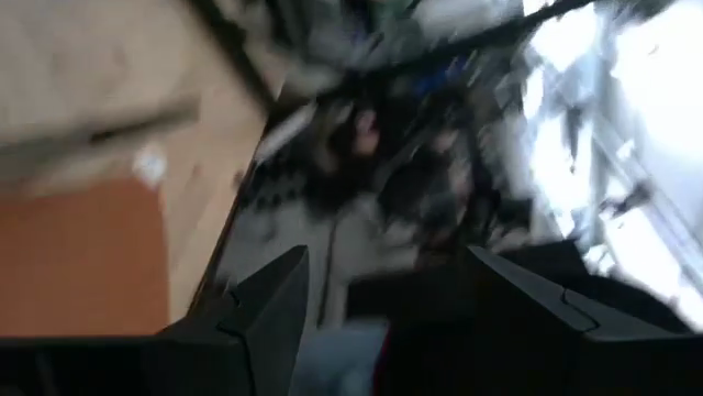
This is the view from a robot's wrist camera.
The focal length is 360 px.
Question: The surface at (x=635, y=36) or the surface at (x=571, y=297): which one is nearer the camera? Format: JSON
Answer: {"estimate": "surface at (x=571, y=297)"}

Question: Is it more than 2m from the camera to the surface at (x=626, y=87)? Format: JSON
Answer: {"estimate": true}

Question: Looking at this photo, is the surface at (x=183, y=292) or the surface at (x=103, y=246) farther from where the picture was taken? Format: JSON
Answer: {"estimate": "surface at (x=183, y=292)"}

Question: Verify: the surface at (x=173, y=103) has smaller depth from the camera than the surface at (x=80, y=330). Format: JSON
Answer: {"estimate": false}

Question: Quick check: how far is the surface at (x=103, y=246) from the surface at (x=571, y=297)? Report lengths in m. Roughly is fine. Format: JSON
Answer: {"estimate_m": 0.43}

Question: Measure the surface at (x=173, y=103) to the surface at (x=80, y=330), straight line. Report lengths in m. Roughly is fine. Format: JSON
Answer: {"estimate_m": 0.32}

Question: what is distance between the surface at (x=635, y=36) and the surface at (x=626, y=87)
Report lengths in m. Roughly is fine. Format: JSON
Answer: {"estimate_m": 0.56}

